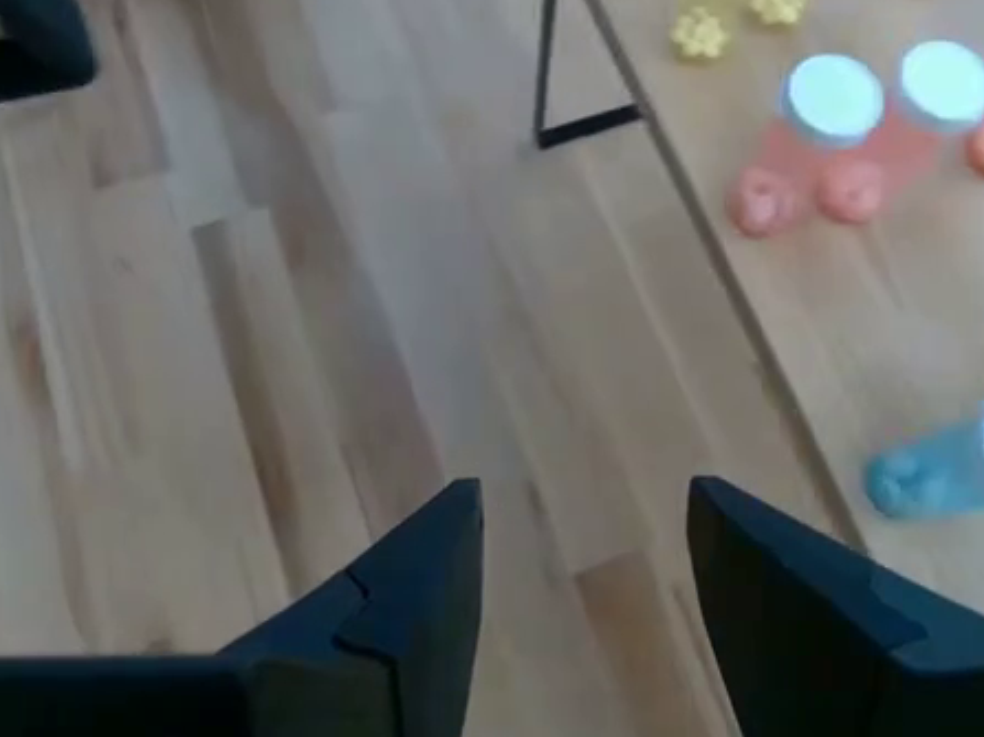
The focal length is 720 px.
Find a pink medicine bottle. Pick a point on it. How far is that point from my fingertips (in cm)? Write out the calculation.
Where the fingertips would meet: pixel (598, 504), depth ≈ 10.9 cm
Pink medicine bottle: pixel (831, 97), depth ≈ 19.1 cm
Ahead = object depth - fingertip depth = 19.1 - 10.9 = 8.2 cm
Right of the fingertips ≈ 7.0 cm
Down from the fingertips ≈ -9.5 cm
Distance = √(ahead² + right² + down²) = √(8.2² + 7.0² + (-9.5)²) = 14.4 cm
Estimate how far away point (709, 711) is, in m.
0.341
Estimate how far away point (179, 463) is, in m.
0.359
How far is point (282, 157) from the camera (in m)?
0.410
